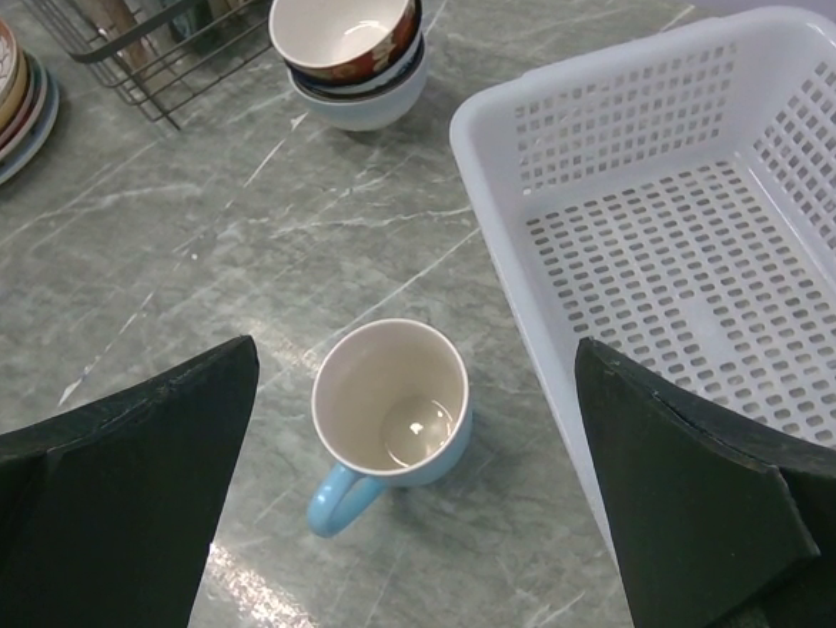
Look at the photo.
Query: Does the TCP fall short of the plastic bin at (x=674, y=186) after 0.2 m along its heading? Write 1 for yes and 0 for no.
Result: 1
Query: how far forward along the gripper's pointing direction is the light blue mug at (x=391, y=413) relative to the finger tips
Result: 0.091 m
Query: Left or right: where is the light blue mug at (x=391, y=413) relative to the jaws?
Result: Left
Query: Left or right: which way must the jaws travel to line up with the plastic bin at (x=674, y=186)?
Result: Right
